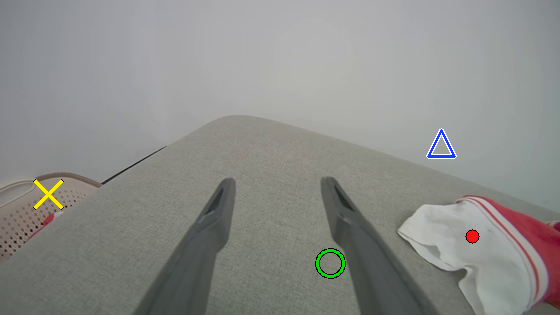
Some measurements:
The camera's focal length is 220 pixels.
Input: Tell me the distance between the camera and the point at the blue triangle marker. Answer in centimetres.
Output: 55.2 centimeters
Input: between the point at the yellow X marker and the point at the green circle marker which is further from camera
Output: the point at the yellow X marker
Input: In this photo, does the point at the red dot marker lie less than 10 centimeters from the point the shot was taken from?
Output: no
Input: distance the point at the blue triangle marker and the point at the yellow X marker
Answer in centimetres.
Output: 103.3 centimeters
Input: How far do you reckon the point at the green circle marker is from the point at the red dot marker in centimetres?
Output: 16.1 centimeters
